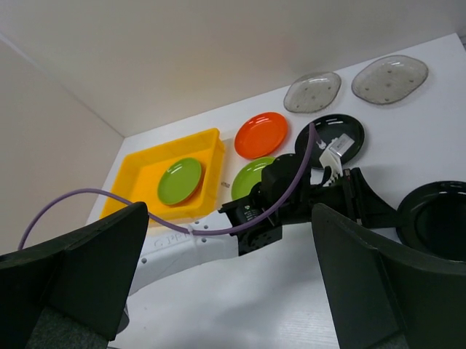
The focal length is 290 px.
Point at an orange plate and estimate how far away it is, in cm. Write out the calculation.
Location: (263, 134)
Edge pixels: (237, 153), (285, 117)
Apparent size = sqrt((285 - 237)^2 + (153 - 117)^2) = 60 px
True size ≈ 15.1 cm
Depth = focal length * true size / apparent size = 290 * 15.1 / 60 = 73.0 cm
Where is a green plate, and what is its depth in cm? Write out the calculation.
Location: (180, 181)
Edge pixels: (160, 201), (199, 162)
Apparent size = sqrt((199 - 160)^2 + (201 - 162)^2) = 55 px
True size ≈ 14.9 cm
Depth = focal length * true size / apparent size = 290 * 14.9 / 55 = 78.6 cm
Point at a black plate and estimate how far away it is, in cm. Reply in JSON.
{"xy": [330, 126], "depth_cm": 65.3}
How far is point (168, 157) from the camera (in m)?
0.895
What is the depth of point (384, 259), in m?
0.076
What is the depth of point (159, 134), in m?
1.023
